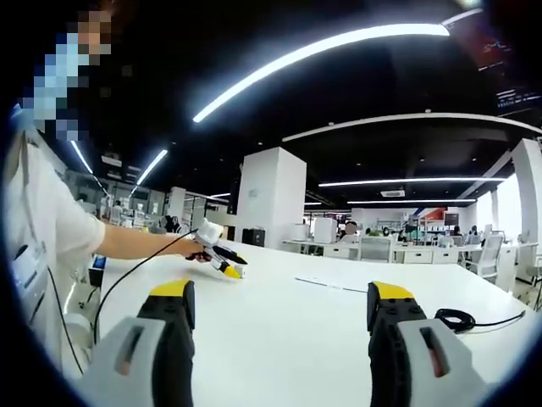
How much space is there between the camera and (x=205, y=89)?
2.074m

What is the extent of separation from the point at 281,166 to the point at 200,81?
2.209 m

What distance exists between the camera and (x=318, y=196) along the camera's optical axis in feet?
17.175

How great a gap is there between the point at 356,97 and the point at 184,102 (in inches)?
106.56

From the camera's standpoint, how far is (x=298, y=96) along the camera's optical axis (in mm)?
2238

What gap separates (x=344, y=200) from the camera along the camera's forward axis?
5.346 m

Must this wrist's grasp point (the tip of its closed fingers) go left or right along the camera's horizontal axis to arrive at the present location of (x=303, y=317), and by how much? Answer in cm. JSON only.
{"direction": "right", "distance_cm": 3.2}

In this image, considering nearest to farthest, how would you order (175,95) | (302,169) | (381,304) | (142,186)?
(381,304), (175,95), (302,169), (142,186)

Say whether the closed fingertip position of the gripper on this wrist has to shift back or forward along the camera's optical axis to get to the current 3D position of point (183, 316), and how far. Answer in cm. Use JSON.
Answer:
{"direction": "back", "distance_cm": 6.0}

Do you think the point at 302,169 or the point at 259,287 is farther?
the point at 302,169

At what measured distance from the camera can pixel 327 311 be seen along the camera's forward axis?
0.315 metres

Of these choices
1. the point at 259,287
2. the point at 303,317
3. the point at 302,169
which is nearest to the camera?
the point at 303,317

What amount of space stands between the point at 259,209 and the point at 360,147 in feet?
7.935

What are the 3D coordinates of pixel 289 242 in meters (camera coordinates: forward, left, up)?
(2.939, -0.146, -0.598)

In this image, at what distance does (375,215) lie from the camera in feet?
17.282

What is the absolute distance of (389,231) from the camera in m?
4.918

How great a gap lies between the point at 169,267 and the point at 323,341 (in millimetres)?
518

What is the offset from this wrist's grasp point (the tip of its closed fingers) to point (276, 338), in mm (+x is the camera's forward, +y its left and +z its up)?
(82, 17, -137)

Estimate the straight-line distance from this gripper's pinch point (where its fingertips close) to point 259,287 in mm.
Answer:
374

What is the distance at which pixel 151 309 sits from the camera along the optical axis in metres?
0.063

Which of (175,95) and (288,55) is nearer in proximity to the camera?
(288,55)

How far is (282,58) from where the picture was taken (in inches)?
53.79

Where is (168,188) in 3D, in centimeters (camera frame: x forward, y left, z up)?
(535.8, 393.6, 64.2)

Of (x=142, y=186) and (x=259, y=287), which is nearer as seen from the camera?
(x=259, y=287)

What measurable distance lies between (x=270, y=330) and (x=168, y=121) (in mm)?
3810

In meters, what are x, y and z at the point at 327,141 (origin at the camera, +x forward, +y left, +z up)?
(3.315, -0.934, 1.311)

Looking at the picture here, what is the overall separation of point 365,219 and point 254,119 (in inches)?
175.16
